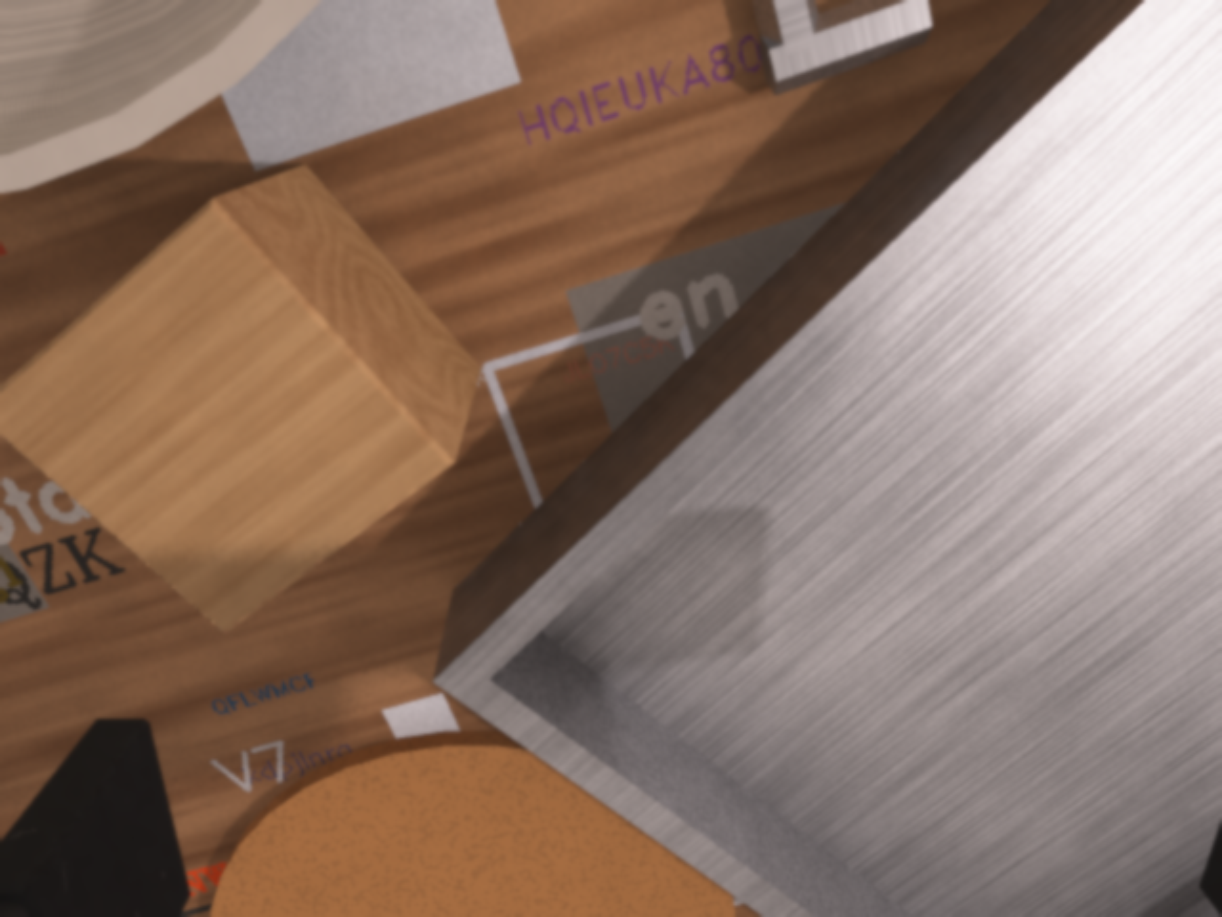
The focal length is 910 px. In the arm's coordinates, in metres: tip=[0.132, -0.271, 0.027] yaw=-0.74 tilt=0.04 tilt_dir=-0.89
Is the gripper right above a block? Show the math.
Block: pixel (247, 396)
Going straight down, the gripper lands at: (655, 558)
Error right in the picture ≈ -0.047 m
Error up in the picture ≈ 0.040 m
Picture right, in the arm's axes = (cos(yaw), sin(yaw)) = (cos(-0.74), sin(-0.74)) = (0.738, -0.674)
Picture up, in the arm's axes = (-sin(yaw), cos(yaw)) = (0.674, 0.738)
Move = error right · picture right + error up · picture up = -0.047 · (0.738, -0.674) + 0.040 · (0.674, 0.738) = (-0.008, 0.061) m
New position = tip + move = (0.132, -0.271) + (-0.008, 0.061) = (0.124, -0.210) m
Distance to move = √((-0.008)² + 0.061²) = 0.062 m
Lined up (within 0.02 m)? 0.062 ≥ 0.02, so no
